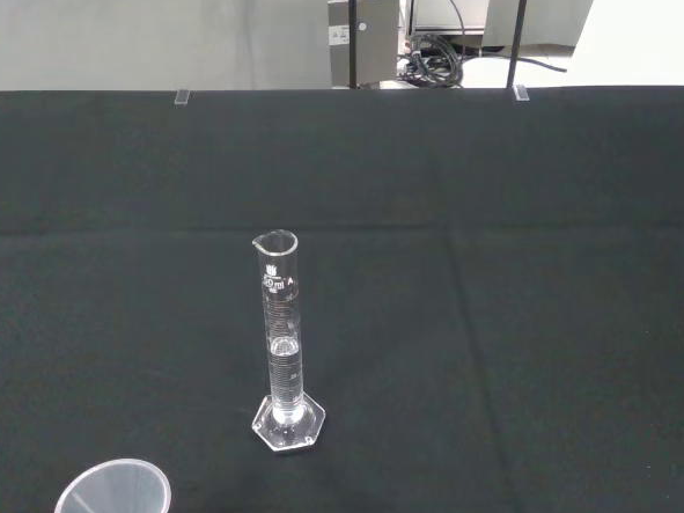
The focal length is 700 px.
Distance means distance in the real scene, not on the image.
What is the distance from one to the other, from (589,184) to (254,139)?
0.436 m

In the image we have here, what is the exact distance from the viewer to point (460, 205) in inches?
33.29

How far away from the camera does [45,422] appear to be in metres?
0.600

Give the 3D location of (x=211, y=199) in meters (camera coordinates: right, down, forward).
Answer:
(-0.157, -0.068, 0.846)

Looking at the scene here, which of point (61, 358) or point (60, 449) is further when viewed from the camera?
point (61, 358)

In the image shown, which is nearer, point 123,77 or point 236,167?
point 236,167

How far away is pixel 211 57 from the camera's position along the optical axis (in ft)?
6.708

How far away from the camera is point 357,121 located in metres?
0.995

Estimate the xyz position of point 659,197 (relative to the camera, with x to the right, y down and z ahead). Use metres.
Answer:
(0.382, -0.071, 0.862)

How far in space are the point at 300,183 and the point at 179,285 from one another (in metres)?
0.222

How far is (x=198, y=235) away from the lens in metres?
0.793

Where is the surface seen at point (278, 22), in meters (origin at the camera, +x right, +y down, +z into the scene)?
(-0.182, -0.669, 2.030)

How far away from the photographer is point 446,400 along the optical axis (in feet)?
2.043

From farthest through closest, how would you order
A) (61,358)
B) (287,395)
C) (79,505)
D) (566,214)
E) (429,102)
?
(429,102) > (566,214) > (61,358) > (287,395) > (79,505)

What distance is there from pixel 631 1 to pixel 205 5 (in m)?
1.098

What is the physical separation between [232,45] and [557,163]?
136.0 cm

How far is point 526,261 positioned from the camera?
0.768m

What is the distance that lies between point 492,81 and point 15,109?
1.884 meters

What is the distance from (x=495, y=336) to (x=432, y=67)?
2097mm

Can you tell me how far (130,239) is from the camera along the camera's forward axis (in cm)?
78.6

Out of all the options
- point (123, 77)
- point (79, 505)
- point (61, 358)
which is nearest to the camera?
point (79, 505)

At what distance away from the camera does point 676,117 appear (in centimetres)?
101.3
